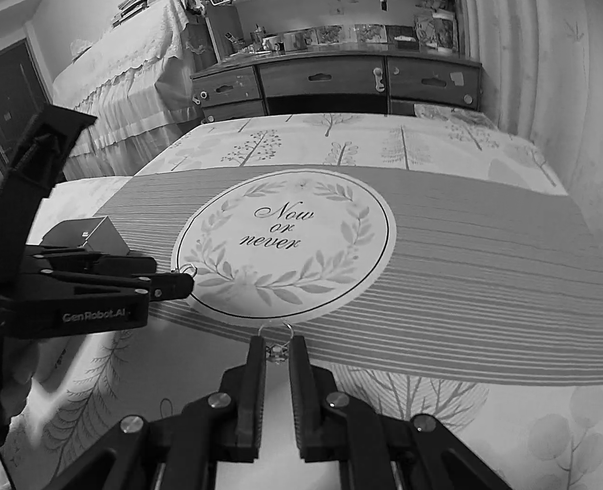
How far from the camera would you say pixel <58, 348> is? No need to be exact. 0.18 meters
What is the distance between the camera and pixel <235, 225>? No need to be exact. 0.27 meters
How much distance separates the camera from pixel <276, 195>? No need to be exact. 0.30 meters
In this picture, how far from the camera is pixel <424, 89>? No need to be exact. 0.83 meters
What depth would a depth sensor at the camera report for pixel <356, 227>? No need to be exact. 0.24 meters
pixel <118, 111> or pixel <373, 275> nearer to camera pixel <373, 275>
